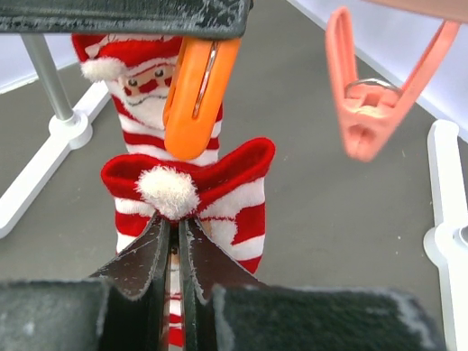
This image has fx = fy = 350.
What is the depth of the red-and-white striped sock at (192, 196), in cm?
13.7
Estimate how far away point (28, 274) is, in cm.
41.5
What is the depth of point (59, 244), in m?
0.435
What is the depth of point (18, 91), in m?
0.584
